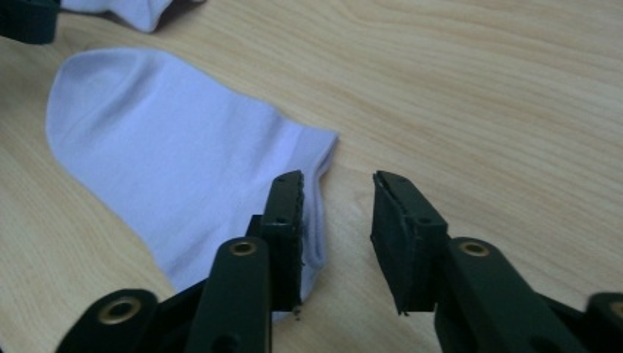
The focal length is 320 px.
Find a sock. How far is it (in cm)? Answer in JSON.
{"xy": [178, 147], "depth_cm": 15.6}
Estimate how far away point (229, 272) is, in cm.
6.1
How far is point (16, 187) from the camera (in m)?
0.160
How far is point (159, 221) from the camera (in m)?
0.141
